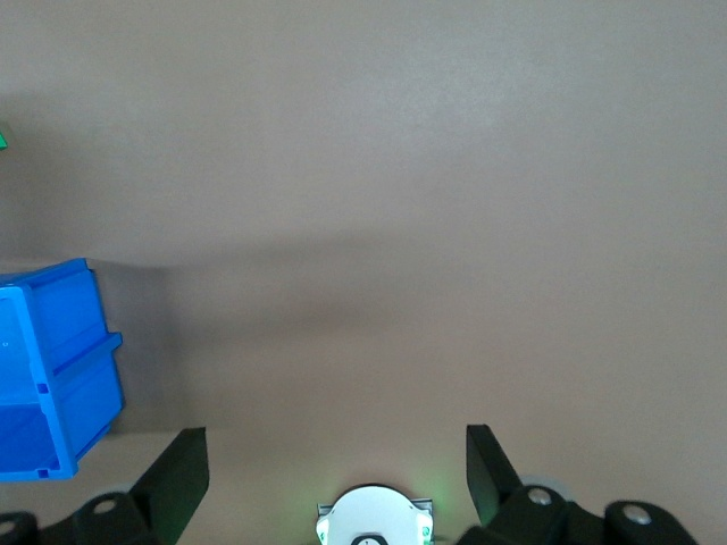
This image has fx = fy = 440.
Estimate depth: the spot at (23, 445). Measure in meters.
About 0.585 m.
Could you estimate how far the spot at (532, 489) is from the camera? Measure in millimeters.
About 107 mm.
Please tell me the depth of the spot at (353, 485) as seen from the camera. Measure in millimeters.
About 699 mm.
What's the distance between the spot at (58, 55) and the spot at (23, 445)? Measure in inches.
About 20.2 in.
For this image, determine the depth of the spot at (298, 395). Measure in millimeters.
About 663 mm.
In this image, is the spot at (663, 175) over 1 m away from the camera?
No.
